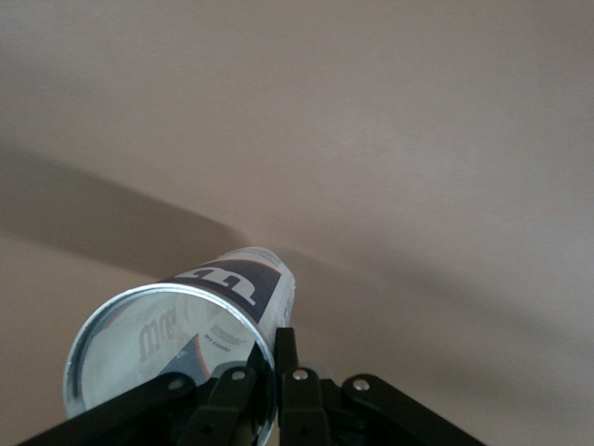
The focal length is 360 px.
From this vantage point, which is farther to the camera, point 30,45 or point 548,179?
point 548,179

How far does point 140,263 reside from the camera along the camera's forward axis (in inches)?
14.19

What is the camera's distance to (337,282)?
0.41 m

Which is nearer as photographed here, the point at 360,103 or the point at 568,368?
the point at 360,103

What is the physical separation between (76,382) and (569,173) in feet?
1.72

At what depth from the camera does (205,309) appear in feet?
0.67

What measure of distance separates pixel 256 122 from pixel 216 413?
0.967ft

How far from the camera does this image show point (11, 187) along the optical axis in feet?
1.04

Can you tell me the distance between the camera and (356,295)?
1.386ft

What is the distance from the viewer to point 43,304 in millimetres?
353

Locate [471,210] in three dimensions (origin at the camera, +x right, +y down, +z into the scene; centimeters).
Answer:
(20.3, -2.0, 42.2)

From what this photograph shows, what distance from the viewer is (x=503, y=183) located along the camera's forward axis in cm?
42.0

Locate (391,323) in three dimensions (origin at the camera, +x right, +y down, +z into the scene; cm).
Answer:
(11.3, 11.9, 44.4)

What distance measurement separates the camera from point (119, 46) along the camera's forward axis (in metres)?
0.30

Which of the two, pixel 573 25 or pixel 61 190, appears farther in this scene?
pixel 573 25

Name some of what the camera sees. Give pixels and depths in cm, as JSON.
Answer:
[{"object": "brown table mat", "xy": [418, 139], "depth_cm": 38.3}, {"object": "tennis can", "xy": [186, 325], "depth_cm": 19.5}]

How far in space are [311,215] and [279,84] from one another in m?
0.13

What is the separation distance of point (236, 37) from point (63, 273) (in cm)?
27.8
